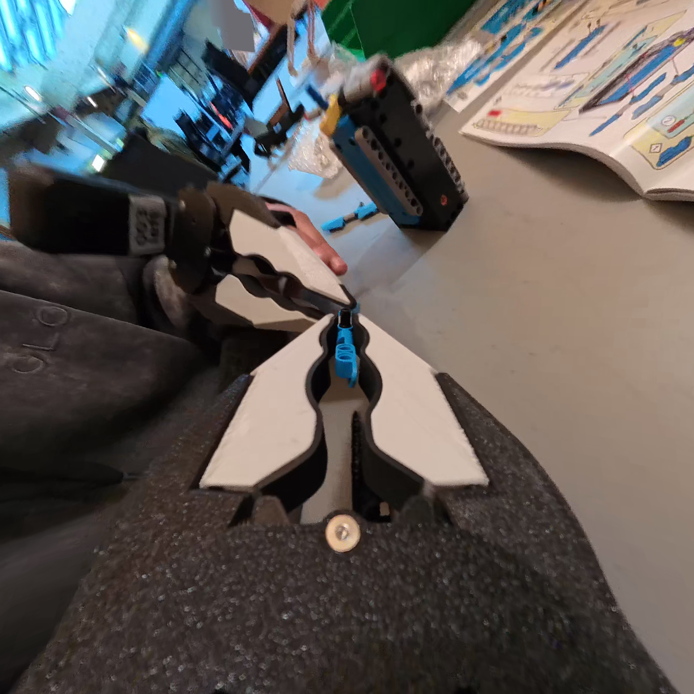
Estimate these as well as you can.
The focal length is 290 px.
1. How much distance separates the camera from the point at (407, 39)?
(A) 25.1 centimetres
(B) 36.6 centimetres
(B)
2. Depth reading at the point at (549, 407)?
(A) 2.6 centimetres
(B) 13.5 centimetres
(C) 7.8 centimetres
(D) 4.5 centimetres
(B)
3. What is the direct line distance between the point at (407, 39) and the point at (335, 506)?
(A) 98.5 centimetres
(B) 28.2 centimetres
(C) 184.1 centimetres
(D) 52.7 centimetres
(D)
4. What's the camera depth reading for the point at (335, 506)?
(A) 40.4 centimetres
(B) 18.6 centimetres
(B)
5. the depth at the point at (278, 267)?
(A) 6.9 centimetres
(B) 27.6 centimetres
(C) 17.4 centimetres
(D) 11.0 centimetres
(C)
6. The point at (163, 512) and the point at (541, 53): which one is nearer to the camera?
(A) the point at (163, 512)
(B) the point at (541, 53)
(A)
